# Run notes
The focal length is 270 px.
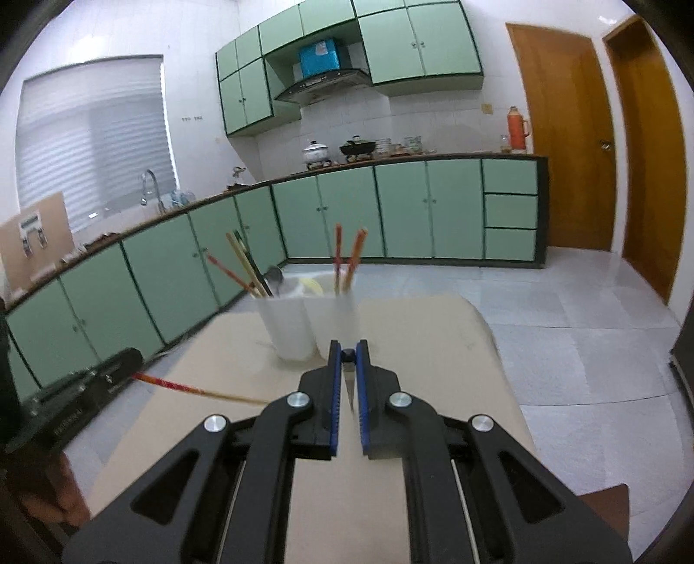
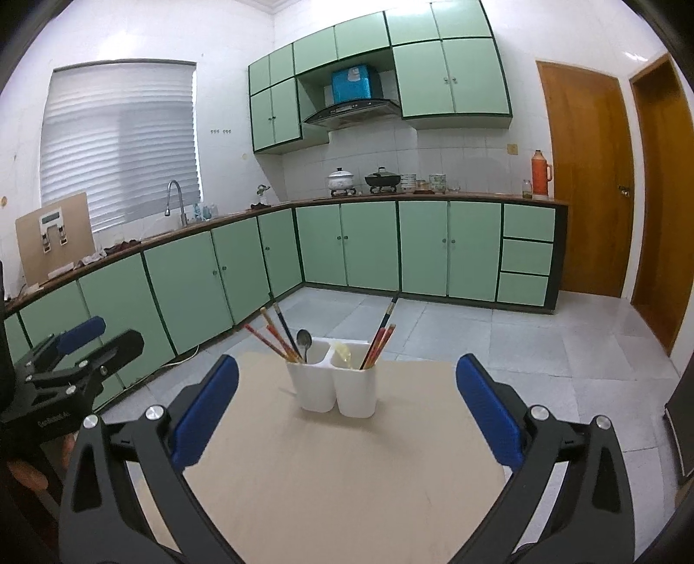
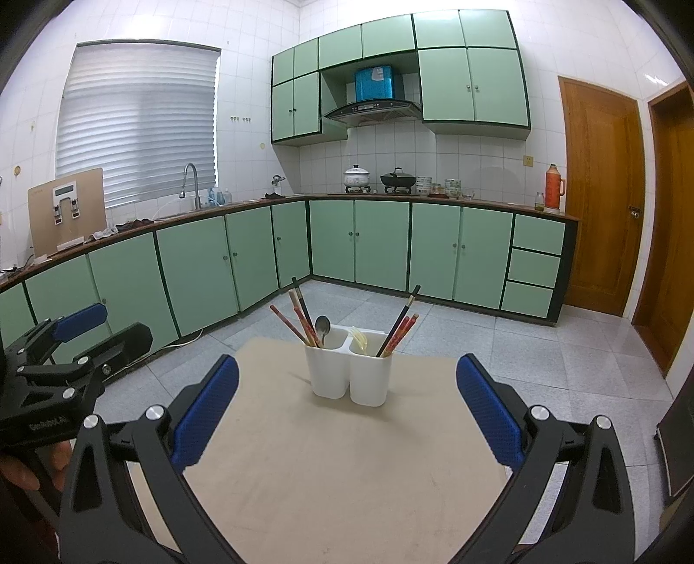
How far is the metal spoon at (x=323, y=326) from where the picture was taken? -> 48 centimeters.
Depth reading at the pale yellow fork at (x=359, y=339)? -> 46 centimeters.
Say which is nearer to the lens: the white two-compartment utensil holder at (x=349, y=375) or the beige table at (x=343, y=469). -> The beige table.
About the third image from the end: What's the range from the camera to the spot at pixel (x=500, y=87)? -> 142 centimeters.
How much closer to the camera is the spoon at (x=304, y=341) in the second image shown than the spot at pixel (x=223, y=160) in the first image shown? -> 173 centimeters.
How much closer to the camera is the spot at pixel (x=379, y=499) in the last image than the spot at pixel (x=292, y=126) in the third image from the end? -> 204 centimeters.
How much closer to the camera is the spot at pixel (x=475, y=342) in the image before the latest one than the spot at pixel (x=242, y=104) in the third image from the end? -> 54 centimeters.
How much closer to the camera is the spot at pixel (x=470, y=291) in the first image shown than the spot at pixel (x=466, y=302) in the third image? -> 35 centimeters.
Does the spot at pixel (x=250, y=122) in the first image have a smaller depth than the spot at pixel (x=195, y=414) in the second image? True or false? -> False.
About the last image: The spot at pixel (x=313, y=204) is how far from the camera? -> 223 centimeters.
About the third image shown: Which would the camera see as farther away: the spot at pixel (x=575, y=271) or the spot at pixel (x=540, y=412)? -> The spot at pixel (x=575, y=271).
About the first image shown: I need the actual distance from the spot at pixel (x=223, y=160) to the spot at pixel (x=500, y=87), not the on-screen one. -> 258 centimeters.
